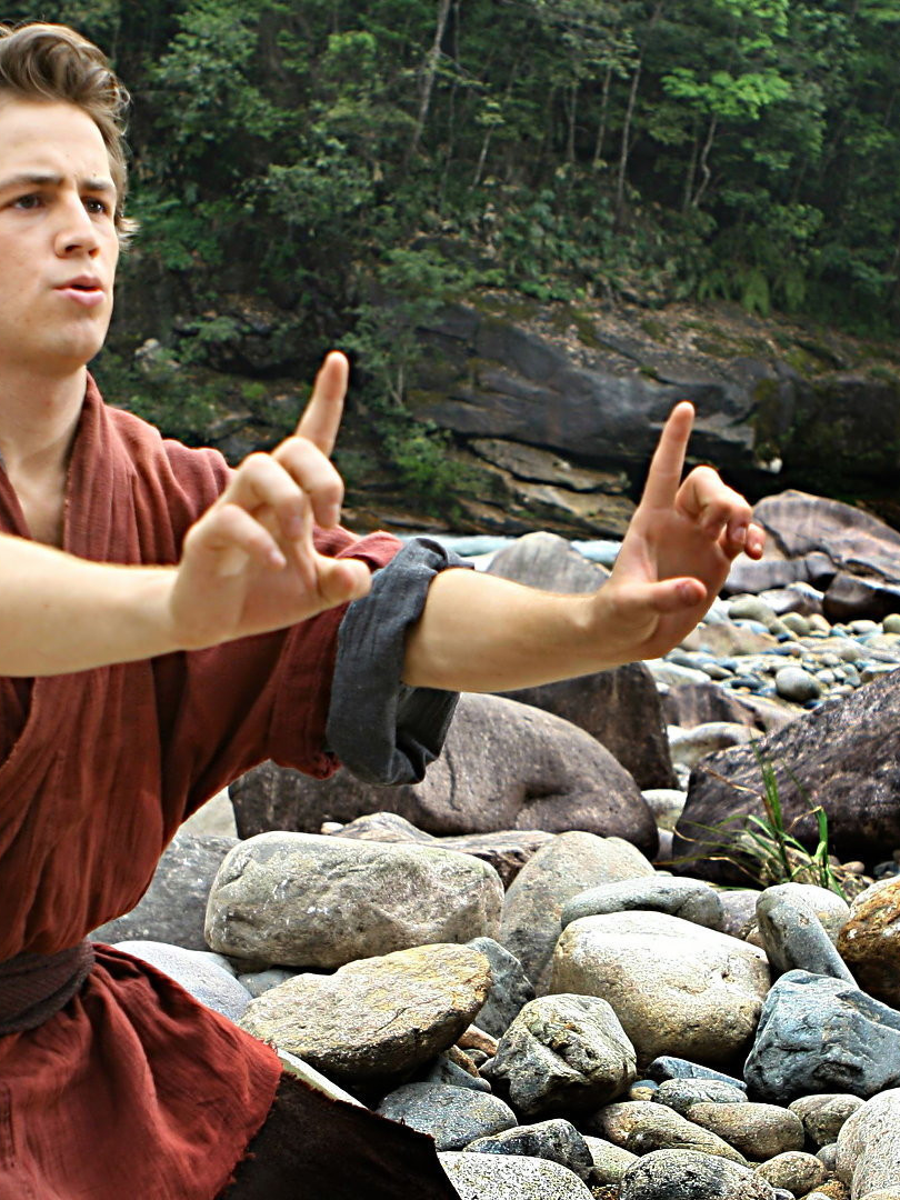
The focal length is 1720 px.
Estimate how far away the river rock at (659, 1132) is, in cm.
316.0
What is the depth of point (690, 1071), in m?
3.59
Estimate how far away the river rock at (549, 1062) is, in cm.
326.2
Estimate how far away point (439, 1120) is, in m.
3.15
